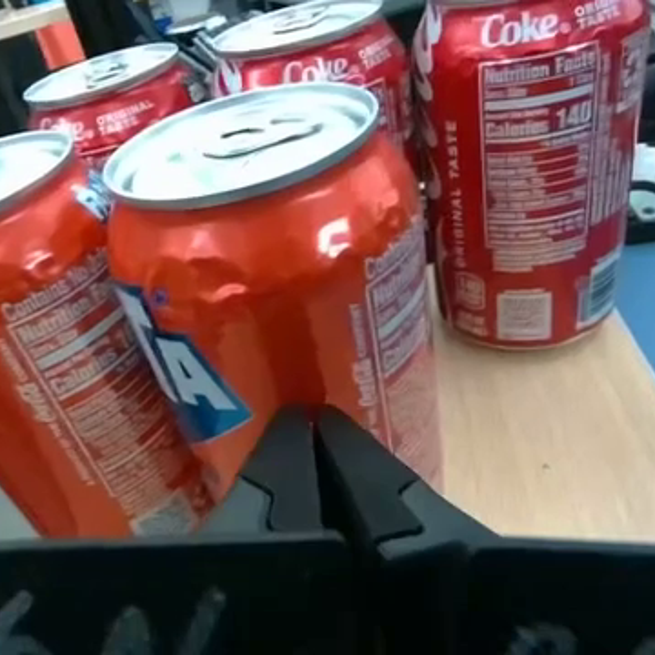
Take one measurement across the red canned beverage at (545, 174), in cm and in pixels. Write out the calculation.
Real size ≈ 5.8 cm
Edge pixels: (428, 174), (630, 174)
Size in the image = 630 - 428 = 202 px
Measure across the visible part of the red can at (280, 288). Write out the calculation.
Real size ≈ 6.1 cm
Edge pixels: (121, 301), (426, 277)
Size in the image = sqrt((426 - 121)^2 + (301 - 277)^2) = 306 px
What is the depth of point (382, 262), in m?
0.106
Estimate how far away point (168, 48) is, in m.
0.199
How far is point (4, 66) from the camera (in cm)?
247.4
